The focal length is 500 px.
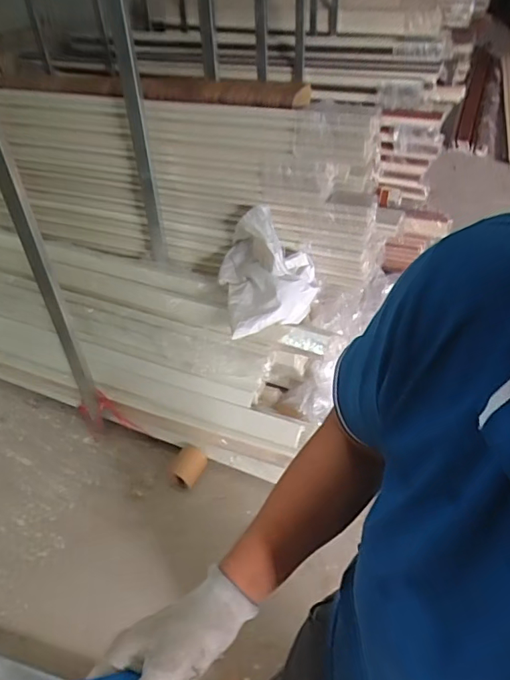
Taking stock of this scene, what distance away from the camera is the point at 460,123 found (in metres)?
2.41

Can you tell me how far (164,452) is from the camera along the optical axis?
1.57m

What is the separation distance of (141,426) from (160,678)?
1.24m

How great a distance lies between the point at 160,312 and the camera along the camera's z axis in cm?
158.3

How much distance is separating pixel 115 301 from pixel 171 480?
0.60 meters

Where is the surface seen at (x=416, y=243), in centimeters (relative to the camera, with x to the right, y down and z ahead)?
(61.6, -36.8, 189.4)

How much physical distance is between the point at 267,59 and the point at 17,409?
1.54 meters

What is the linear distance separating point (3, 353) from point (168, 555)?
86.6 centimetres

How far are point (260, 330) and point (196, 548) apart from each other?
65.2 centimetres

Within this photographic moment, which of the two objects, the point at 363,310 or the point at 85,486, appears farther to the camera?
the point at 363,310

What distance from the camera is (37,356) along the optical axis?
5.404ft

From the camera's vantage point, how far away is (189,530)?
1.43m

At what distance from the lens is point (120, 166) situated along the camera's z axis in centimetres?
162.0

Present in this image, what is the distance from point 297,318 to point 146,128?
0.71m

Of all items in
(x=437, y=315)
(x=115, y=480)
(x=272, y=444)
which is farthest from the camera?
(x=115, y=480)

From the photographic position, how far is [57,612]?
1312 mm

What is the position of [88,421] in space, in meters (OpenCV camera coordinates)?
(-0.579, 0.282, 1.725)

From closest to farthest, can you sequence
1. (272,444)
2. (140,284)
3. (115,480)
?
(272,444) → (115,480) → (140,284)

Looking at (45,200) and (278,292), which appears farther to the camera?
(45,200)

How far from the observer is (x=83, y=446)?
5.315ft

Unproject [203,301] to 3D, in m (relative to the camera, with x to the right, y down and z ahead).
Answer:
(-0.164, -0.123, 1.591)

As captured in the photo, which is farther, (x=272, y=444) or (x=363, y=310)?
(x=363, y=310)

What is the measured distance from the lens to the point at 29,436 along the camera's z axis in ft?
5.44
